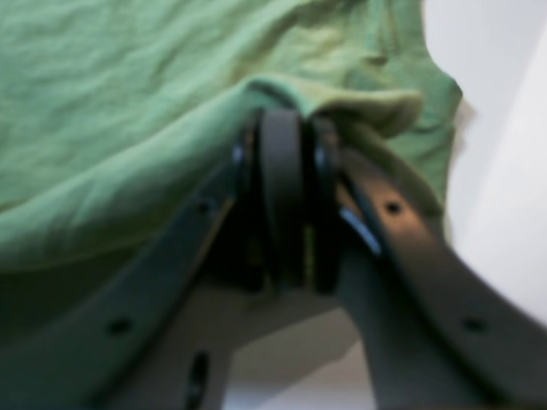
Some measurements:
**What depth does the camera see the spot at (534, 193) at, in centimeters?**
24.4 centimeters.

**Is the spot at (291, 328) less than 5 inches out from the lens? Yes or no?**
No.

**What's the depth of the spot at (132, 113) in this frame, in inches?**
About 9.6 inches from the camera.

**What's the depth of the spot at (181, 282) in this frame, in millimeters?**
Maybe 68 millimeters.

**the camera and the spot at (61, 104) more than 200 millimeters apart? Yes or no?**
Yes.

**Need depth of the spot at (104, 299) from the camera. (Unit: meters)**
0.067 meters or so.

